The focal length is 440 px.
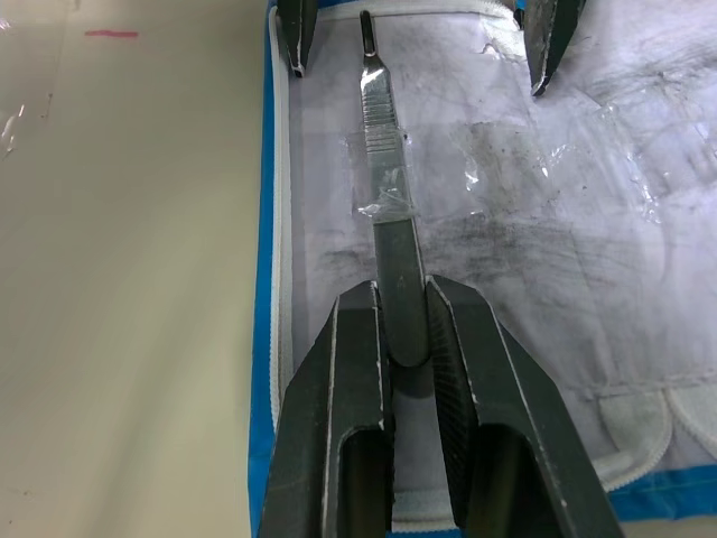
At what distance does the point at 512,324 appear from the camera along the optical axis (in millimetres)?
99

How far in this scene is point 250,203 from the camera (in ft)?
0.37

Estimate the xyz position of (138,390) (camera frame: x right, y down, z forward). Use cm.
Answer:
(-4.7, 2.7, 9.5)

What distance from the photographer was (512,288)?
0.337 feet

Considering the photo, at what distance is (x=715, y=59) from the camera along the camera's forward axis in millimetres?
129

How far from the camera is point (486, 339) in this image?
0.07 meters

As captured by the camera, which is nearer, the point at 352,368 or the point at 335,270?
the point at 352,368

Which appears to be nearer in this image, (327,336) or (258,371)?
(327,336)

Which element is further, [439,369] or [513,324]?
[513,324]

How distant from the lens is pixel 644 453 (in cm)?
8.4

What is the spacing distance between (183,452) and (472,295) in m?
0.07

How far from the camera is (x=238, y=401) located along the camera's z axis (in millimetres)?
93

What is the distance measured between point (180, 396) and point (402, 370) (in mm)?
48

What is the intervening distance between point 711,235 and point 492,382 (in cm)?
8.1

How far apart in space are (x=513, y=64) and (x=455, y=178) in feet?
0.16

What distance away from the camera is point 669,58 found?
13.0 cm

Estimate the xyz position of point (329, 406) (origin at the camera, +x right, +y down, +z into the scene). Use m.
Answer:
(-0.004, 0.020, 0.062)

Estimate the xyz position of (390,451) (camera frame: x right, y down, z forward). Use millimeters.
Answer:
(5, 26, 61)

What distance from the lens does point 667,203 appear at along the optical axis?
0.11 meters

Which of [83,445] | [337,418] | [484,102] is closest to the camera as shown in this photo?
[337,418]

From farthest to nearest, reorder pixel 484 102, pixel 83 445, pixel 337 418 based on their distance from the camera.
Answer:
pixel 484 102 > pixel 83 445 > pixel 337 418

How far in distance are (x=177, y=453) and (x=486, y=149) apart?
0.344 feet

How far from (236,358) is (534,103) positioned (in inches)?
4.25
